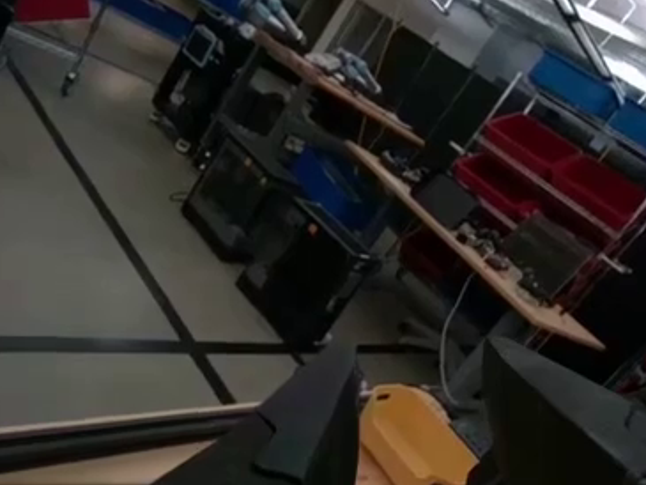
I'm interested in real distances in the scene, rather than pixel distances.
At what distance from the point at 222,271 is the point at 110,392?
116.0cm

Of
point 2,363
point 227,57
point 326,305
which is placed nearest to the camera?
point 2,363

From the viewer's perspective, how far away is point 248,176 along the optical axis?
2953mm

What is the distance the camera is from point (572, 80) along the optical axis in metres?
3.496

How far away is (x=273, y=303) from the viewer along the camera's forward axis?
2711 millimetres

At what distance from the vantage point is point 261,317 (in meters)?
2.689

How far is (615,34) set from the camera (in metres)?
3.907

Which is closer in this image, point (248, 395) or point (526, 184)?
point (248, 395)

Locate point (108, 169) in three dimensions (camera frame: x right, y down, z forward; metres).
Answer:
(-1.127, -0.386, 3.150)

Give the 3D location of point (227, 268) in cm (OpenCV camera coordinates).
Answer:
(-47.3, 13.1, 292.4)

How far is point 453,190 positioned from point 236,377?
5.115ft

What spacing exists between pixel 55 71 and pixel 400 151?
2357 mm

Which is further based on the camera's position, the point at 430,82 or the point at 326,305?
the point at 430,82

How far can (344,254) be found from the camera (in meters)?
2.531

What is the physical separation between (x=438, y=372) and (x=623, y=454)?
10.841 feet

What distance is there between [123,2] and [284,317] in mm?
3387

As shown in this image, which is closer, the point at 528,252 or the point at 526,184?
the point at 528,252

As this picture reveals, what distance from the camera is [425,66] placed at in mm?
4466

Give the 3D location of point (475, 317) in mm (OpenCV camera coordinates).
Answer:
(832, 410, 3060)

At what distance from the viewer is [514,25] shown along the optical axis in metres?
4.444

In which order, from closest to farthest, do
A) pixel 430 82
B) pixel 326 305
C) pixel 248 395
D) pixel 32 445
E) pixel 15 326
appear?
pixel 32 445
pixel 15 326
pixel 248 395
pixel 326 305
pixel 430 82

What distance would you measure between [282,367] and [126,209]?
1127mm

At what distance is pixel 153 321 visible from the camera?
219.9 cm
